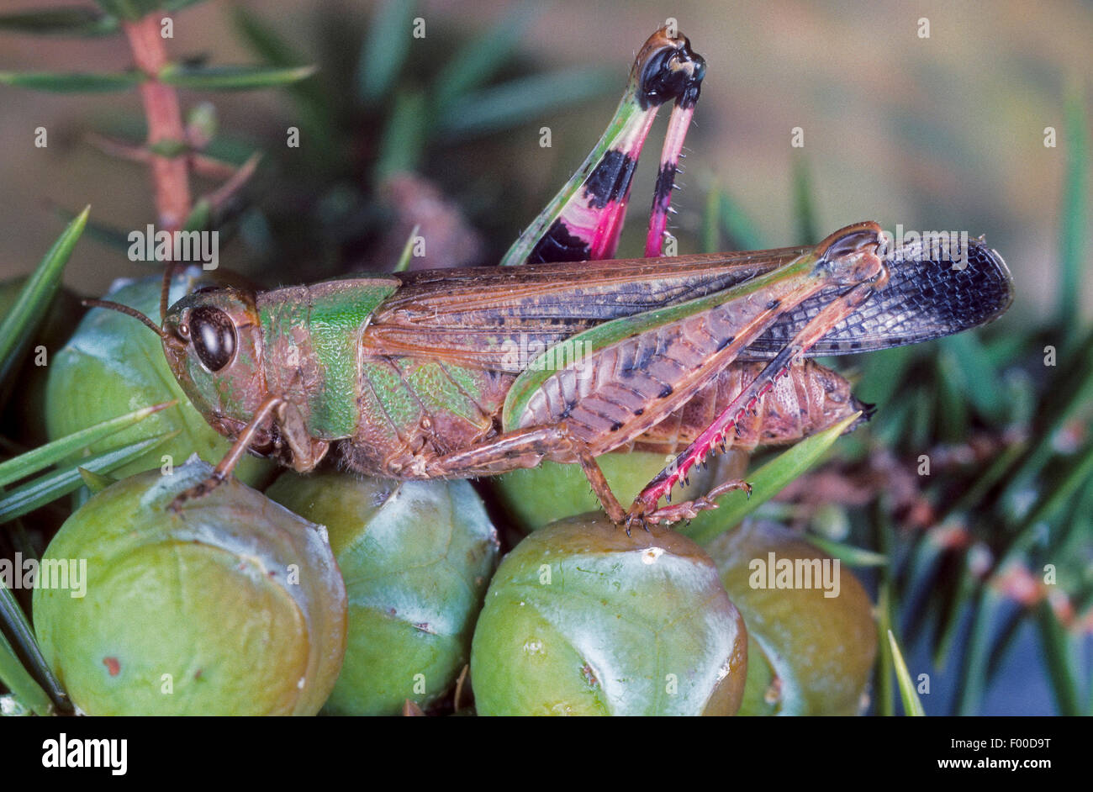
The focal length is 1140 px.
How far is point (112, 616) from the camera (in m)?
0.026
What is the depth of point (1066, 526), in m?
0.044
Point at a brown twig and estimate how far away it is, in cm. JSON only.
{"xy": [162, 120], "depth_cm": 4.4}
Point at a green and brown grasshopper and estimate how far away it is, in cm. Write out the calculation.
Pixel: (571, 336)
Edge pixels: (184, 389), (1004, 277)
Apparent span = sqrt((1004 - 184)^2 + (389 - 277)^2) = 828 px
Real span ≈ 2.8 cm
Distance = focal length * real span / apparent span = 1140 * 2.8 / 828 = 3.9 cm
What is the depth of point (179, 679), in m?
0.026
